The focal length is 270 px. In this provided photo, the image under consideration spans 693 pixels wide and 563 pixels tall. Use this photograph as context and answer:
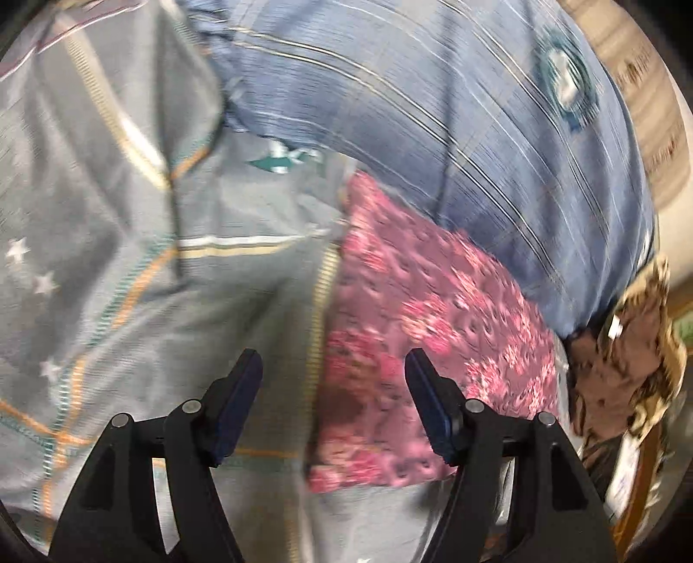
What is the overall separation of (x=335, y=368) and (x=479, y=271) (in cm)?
21.8

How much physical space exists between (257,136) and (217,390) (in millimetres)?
262

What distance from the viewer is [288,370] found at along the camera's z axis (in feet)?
0.528

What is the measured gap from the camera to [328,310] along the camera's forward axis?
187mm

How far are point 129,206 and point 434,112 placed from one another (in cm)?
29.5

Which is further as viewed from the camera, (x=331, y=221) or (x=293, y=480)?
(x=331, y=221)

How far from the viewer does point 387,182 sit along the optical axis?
296 millimetres

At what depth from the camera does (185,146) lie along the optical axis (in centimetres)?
17.4

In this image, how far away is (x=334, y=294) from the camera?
0.639 ft

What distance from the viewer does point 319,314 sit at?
184 millimetres

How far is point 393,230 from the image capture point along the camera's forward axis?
0.809ft

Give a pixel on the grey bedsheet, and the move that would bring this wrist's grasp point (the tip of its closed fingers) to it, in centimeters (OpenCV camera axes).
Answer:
(129, 259), offset (-13.0, -5.1, -0.2)

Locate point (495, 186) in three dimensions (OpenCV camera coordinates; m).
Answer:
(0.201, -0.128, 0.283)

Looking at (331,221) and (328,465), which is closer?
(328,465)

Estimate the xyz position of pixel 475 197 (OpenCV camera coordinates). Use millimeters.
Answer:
(176, -114, 298)

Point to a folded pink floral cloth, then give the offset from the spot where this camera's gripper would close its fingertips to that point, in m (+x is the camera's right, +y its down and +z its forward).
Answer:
(426,292), offset (0.076, -0.029, 0.093)

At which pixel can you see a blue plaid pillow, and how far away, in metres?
[476, 129], 0.239 metres

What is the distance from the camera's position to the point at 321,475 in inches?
5.10

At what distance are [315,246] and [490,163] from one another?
0.242 metres

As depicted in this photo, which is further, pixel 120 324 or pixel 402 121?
pixel 402 121
